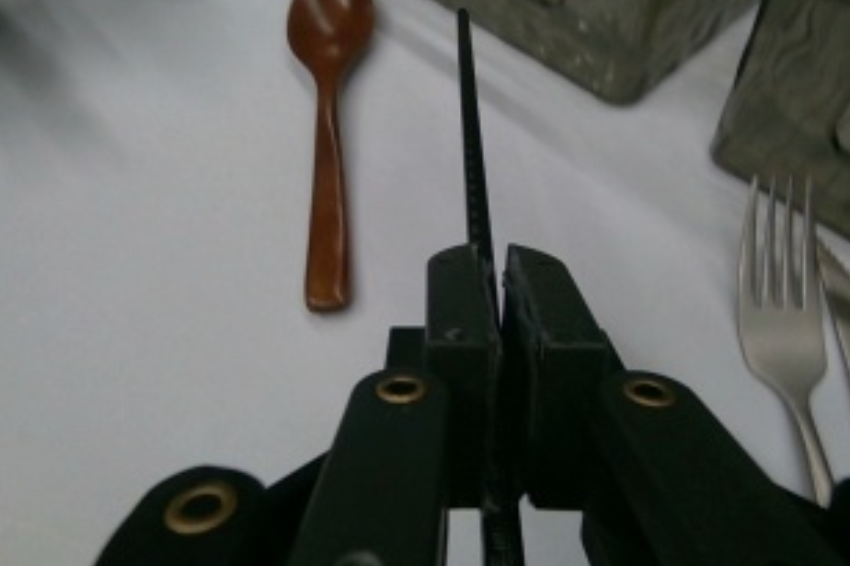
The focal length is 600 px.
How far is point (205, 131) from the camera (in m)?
0.26
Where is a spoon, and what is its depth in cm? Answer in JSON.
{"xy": [329, 12], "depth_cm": 26.8}
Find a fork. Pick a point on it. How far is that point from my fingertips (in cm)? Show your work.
Where the fingertips would meet: at (477, 283), depth ≈ 11.2 cm
Fork: at (782, 332), depth ≈ 17.9 cm
Ahead = object depth - fingertip depth = 17.9 - 11.2 = 6.7 cm
Right of the fingertips ≈ 9.7 cm
Down from the fingertips ≈ 1.9 cm
Straight-line distance = sqrt(ahead^2 + right^2 + down^2) = sqrt(6.7^2 + 9.7^2 + 1.9^2) = 11.9 cm
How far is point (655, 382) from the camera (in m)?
0.07
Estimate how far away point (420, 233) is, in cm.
21.8
